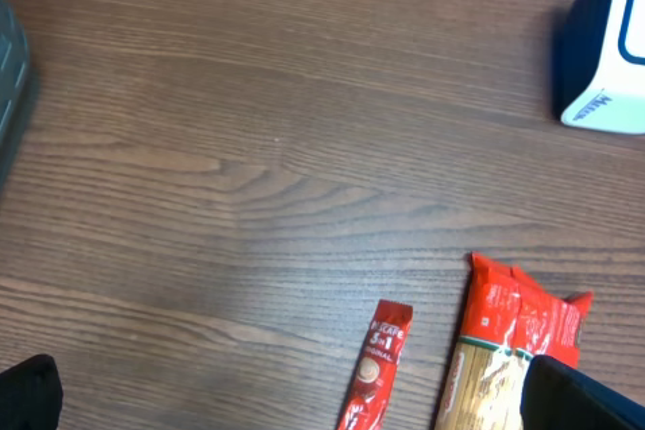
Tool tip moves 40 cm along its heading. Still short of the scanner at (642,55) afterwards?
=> No.
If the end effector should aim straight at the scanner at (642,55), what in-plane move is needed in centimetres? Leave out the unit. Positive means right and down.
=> (+26.2, -4.4)
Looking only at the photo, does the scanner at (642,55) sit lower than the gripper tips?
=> No.
